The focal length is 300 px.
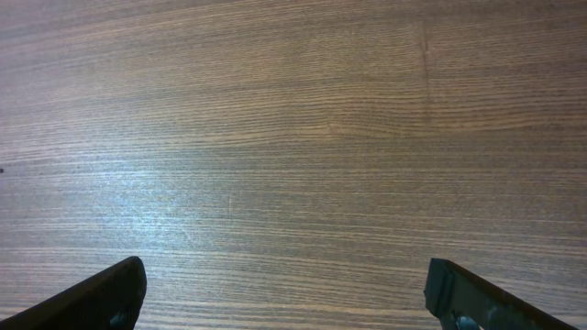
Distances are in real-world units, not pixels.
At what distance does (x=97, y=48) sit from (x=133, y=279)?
309mm

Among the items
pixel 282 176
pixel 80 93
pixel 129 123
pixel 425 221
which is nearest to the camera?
pixel 425 221

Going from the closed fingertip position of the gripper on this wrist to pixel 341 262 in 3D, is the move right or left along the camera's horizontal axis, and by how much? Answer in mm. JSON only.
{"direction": "right", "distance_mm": 35}

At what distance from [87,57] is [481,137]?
1.217 feet

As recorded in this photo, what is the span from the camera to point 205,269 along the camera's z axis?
0.220 meters

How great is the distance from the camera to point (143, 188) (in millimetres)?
249

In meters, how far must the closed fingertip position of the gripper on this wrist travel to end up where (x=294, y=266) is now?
0.121

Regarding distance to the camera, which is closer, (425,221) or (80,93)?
(425,221)

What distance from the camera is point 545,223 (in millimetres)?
190

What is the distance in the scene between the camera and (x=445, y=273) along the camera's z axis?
88 millimetres

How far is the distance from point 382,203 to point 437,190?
0.039 m

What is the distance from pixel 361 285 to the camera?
0.651 ft

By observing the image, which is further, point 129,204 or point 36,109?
point 36,109

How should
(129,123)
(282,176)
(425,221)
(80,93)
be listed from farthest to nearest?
(80,93) → (129,123) → (282,176) → (425,221)

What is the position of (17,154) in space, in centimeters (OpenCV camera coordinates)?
(-26.3, -0.9, 28.4)

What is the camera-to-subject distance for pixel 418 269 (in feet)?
0.640

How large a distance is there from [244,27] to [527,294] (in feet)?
0.978

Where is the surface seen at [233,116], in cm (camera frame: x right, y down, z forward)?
(-4.9, -4.0, 25.3)

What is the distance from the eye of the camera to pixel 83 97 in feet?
0.953

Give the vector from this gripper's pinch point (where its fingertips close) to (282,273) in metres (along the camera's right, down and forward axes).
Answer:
(-0.006, 0.042, 0.115)

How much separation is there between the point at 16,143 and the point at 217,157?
21.4cm

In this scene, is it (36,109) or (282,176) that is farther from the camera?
(36,109)

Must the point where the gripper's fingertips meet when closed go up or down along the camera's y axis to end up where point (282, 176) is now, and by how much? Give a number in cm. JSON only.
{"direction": "up", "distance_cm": 2.5}

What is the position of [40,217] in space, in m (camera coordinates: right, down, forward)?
(-0.220, 0.047, 0.259)

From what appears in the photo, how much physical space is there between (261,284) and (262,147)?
10.4 centimetres

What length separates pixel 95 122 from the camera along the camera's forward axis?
0.278 m

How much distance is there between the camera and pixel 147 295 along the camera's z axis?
222 millimetres
